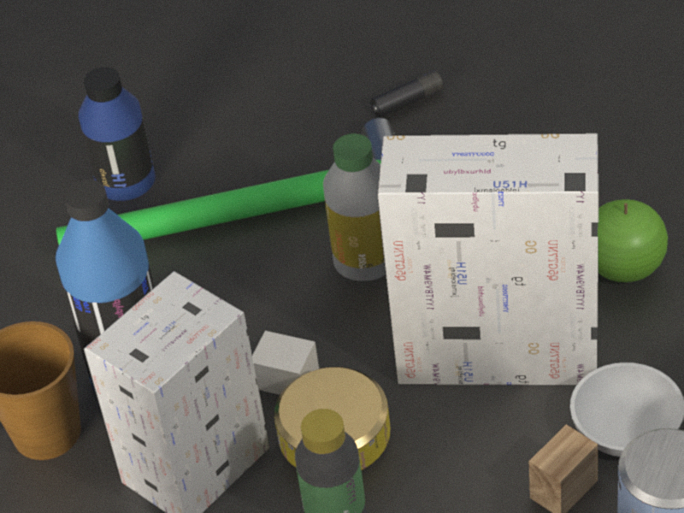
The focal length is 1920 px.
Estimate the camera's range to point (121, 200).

~1.66 m.

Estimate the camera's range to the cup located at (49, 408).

~1.42 m.

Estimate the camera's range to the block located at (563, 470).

~1.36 m.

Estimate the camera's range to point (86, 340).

~1.45 m.

